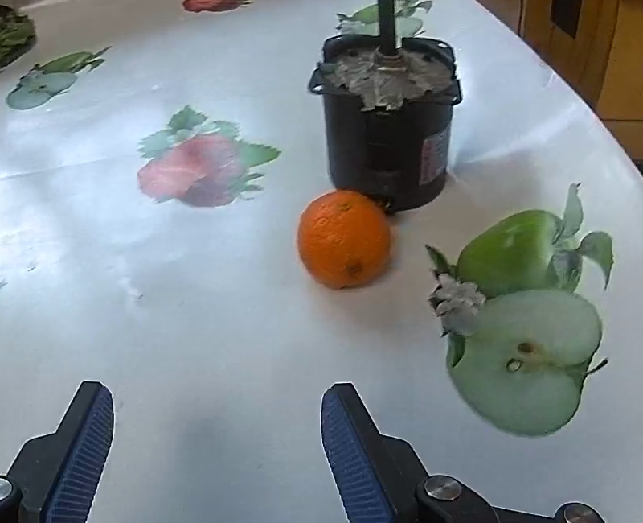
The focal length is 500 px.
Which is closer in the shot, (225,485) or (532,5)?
(225,485)

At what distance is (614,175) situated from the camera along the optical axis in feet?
0.568

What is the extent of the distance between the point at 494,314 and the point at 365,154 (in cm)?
8.1

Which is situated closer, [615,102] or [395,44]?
[395,44]

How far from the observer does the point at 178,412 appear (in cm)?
15.7

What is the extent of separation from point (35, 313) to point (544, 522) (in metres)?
0.198

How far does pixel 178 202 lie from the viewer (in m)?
0.227

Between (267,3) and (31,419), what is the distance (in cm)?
37.8

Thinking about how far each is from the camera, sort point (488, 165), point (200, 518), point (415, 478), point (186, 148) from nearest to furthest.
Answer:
point (415, 478) → point (200, 518) → point (488, 165) → point (186, 148)

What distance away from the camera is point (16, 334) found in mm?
176

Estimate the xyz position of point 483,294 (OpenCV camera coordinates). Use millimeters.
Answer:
(64, 13, 188)

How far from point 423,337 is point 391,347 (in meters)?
0.013

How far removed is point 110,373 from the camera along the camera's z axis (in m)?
0.166

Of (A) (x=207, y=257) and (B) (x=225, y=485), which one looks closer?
(B) (x=225, y=485)

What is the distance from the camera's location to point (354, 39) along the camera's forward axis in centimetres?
21.0

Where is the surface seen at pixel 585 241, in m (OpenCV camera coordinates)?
(0.104, -0.008, 0.174)

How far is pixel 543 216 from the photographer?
191 millimetres

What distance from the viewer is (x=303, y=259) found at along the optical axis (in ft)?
0.618

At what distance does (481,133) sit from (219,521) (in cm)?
20.4

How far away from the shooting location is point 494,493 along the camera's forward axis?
13.8 centimetres

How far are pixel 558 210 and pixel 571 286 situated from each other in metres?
0.034

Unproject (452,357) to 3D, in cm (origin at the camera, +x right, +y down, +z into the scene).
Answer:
(4.8, 3.4, 17.2)

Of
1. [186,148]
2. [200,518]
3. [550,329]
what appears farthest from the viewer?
[186,148]
